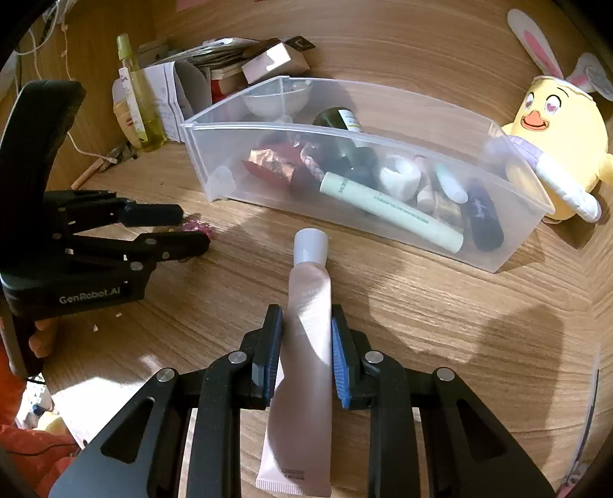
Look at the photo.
Operator: If a tool must reach the yellow bottle near column 149, row 130 from the side not facing the pale tube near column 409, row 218, is that left or right, from the camera's view?
Robot: left
Operator: Which way would a fan aimed from the pale tube at the yellow bottle near column 149, row 130 push the air, right or left as seen by the camera?
Robot: left
Operator: First claim: the pale tube is nearer the camera than the yellow bottle near column 149, row 130. Second claim: the yellow bottle near column 149, row 130 is nearer the camera than the pale tube. Which is false, the second claim or the first claim?
Robot: the second claim
Operator: If you set aside whichever of the white cap near column 309, row 243 and the yellow bottle near column 149, row 130 is farther from the camera, is the yellow bottle near column 149, row 130 what remains?
Robot: no
